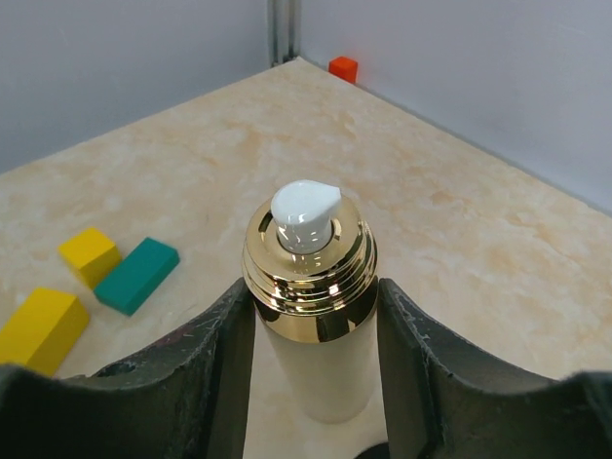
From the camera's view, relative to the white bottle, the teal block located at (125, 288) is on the left.
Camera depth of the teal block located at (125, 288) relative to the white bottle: farther.
